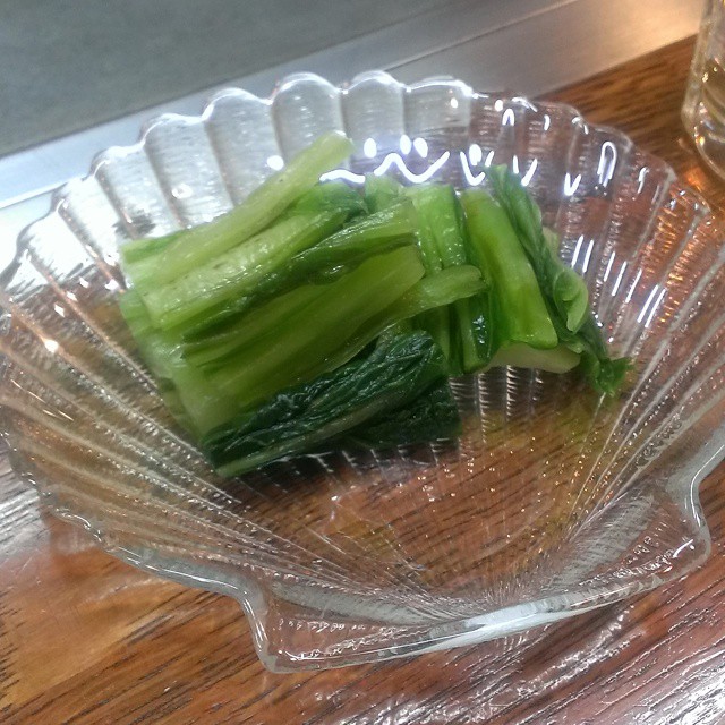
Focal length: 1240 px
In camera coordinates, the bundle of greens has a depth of 19.9 cm.
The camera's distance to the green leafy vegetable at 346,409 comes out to 19.6 cm.
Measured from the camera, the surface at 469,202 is 21.4 cm away.
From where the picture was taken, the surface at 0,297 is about 20.0 cm away.
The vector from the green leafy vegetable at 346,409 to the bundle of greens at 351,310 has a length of 1.6 cm.
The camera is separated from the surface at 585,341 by 20.4 cm.
